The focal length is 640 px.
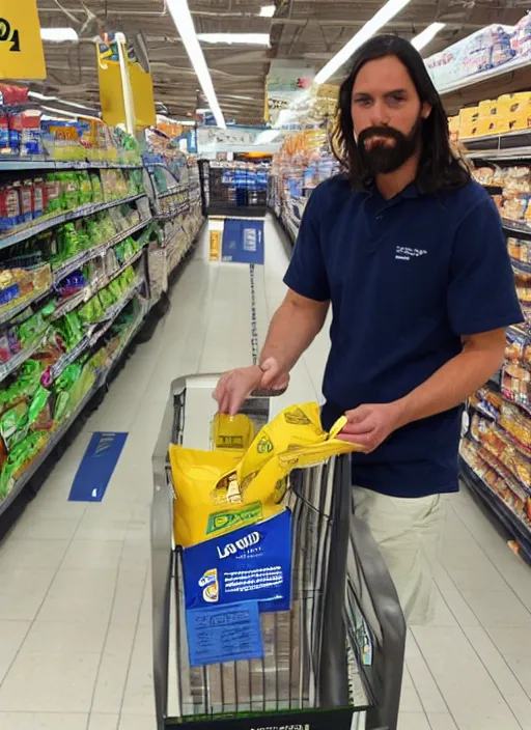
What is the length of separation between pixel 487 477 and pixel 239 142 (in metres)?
22.6

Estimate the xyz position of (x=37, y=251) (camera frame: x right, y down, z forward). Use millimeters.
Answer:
(-1285, -641, 3611)

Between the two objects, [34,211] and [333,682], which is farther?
[34,211]

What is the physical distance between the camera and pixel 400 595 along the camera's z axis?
1595 mm

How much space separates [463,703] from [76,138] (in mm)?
3628

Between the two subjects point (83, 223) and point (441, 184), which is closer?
point (441, 184)

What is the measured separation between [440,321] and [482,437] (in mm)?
2275

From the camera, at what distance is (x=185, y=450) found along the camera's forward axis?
1248mm

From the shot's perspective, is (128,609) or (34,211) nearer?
(128,609)

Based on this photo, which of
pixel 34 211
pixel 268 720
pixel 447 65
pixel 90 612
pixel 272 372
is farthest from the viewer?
pixel 447 65

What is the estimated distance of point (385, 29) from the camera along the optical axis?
11438 millimetres

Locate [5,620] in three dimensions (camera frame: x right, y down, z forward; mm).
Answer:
(-1007, 991, 2479)

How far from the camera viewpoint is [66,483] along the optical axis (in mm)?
3516

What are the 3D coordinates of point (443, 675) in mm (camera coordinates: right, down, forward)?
(630, 1099, 2264)

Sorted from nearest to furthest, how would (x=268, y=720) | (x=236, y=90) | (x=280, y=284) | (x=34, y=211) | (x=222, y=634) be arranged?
(x=268, y=720) → (x=222, y=634) → (x=34, y=211) → (x=280, y=284) → (x=236, y=90)

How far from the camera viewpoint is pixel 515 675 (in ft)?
7.50

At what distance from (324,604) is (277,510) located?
0.25 m

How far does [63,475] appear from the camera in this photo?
11.8 feet

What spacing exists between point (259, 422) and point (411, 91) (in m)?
0.83

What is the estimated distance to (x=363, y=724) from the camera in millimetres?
964

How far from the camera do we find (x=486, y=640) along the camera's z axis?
8.02 ft

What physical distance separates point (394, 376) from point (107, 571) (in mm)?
1909

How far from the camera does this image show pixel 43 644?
7.73ft
